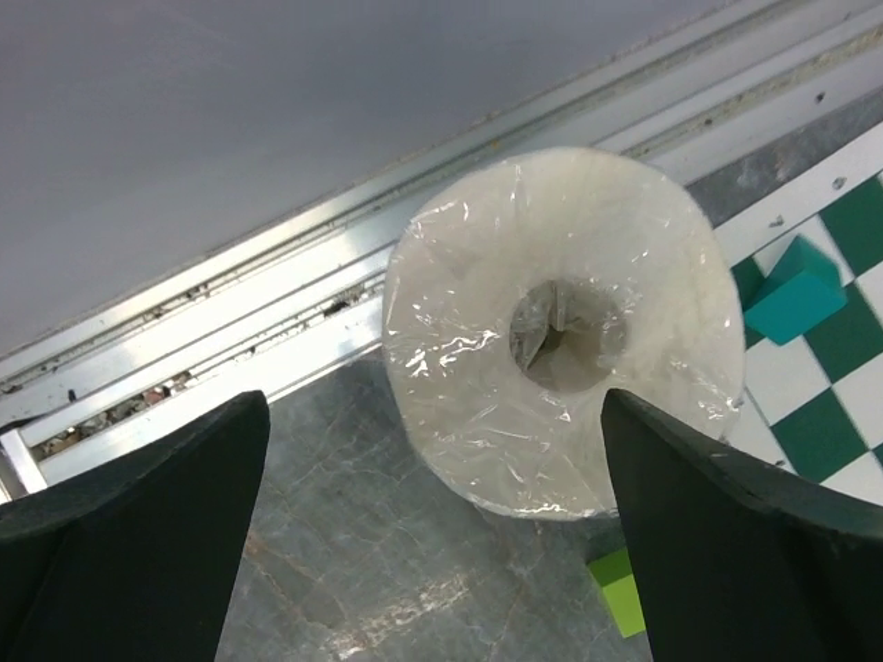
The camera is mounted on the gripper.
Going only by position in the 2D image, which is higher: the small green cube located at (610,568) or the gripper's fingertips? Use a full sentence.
The gripper's fingertips are higher in the 2D image.
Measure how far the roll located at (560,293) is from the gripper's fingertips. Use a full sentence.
From the end effector fingertips to the roll located at (560,293) it is 5.5 centimetres.
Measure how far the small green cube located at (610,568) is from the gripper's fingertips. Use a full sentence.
From the end effector fingertips to the small green cube located at (610,568) it is 16.5 centimetres.
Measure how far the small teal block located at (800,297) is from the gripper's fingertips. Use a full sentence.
From the end effector fingertips to the small teal block located at (800,297) it is 20.1 centimetres.
